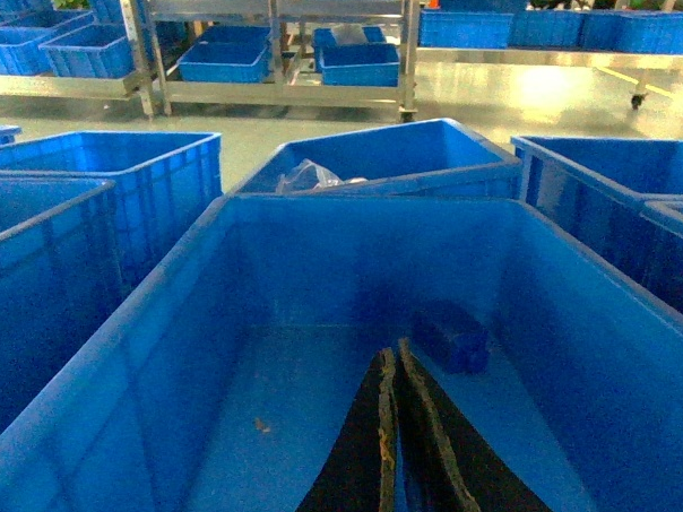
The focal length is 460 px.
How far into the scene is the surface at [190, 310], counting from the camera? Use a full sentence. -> Measured from the camera, the surface at [190, 310] is 33.8 centimeters away.
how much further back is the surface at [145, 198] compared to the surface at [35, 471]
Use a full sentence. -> Taking the surface at [35, 471] as the reference, the surface at [145, 198] is farther away by 48.4 centimeters.
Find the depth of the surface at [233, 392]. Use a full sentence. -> From the viewpoint of this photo, the surface at [233, 392] is 43.4 centimeters away.
